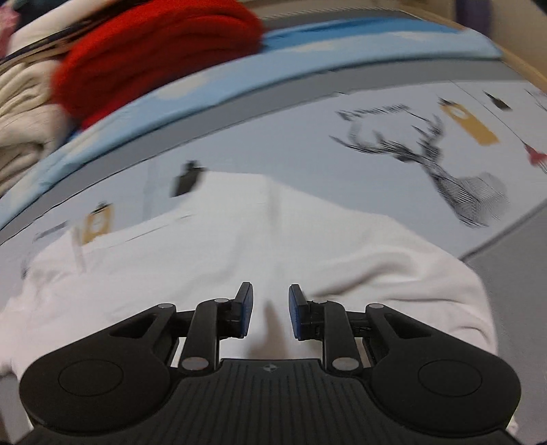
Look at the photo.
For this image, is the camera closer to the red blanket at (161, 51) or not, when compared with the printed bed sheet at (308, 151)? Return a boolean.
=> false
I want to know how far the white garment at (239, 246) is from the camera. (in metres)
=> 0.255 m or so.
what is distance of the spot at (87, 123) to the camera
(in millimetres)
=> 530 mm or so.
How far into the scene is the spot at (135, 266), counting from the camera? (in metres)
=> Looks like 0.266 m.
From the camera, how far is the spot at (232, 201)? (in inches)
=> Approximately 11.4 in.
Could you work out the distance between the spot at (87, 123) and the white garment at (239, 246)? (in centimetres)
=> I'd say 63.2 cm.
